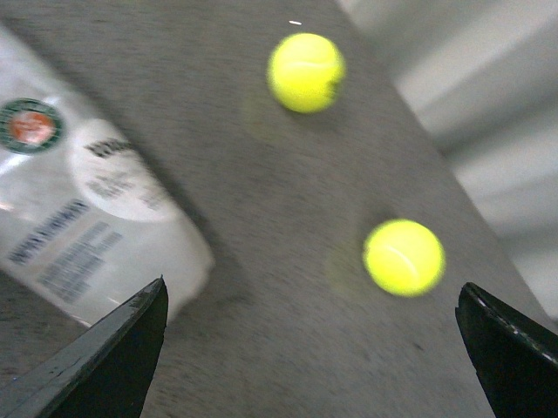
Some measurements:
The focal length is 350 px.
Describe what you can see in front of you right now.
Two bright yellow-green balls that look like tennis balls rest on a dark grey surface. To the left is a pale plastic package with a round green and orange logo and some printed labels, and a light, rippled material runs along the upper right. The dark tips of my gripper show at the bottom of the view.
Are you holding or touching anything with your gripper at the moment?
No, nothing is between the fingers.
In this image, which is closer: the surface at (x=229, y=347) or the can located at (x=78, y=218)?
The can located at (x=78, y=218).
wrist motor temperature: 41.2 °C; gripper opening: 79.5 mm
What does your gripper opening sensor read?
79.5 mm
